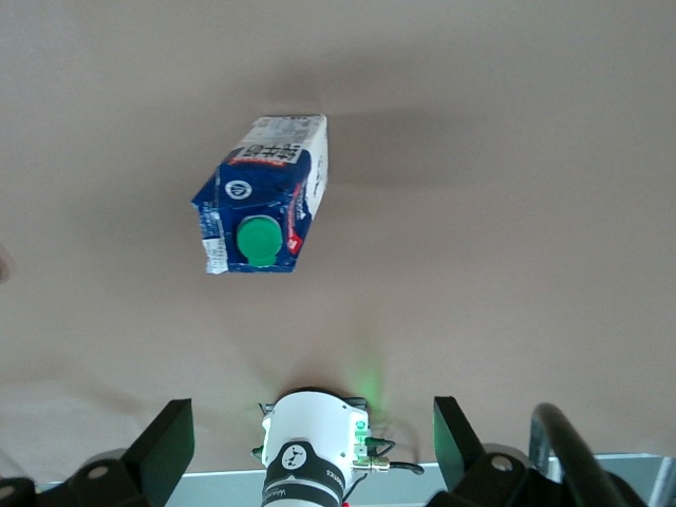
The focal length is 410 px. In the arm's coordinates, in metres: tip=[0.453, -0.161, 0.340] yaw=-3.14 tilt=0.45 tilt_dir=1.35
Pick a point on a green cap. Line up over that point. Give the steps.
Green cap: pixel (259, 232)
Where the gripper would land: (360, 145)
Error right in the picture ≈ -0.060 m
Error up in the picture ≈ -0.003 m
Picture right, in the arm's axes = (cos(yaw), sin(yaw)) = (cos(-3.14), sin(-3.14)) = (-1.000, -0.002)
Picture up, in the arm's axes = (-sin(yaw), cos(yaw)) = (0.002, -1.000)
Move = error right · picture right + error up · picture up = -0.060 · (-1.000, -0.002) + (-0.003) · (0.002, -1.000) = (0.060, 0.003) m
Target = tip + move = (0.453, -0.161) + (0.060, 0.003) = (0.513, -0.158) m
Distance to move = √(0.060² + 0.003²) = 0.060 m
Already lined up (within 0.02 m)? 0.060 ≥ 0.02, so no
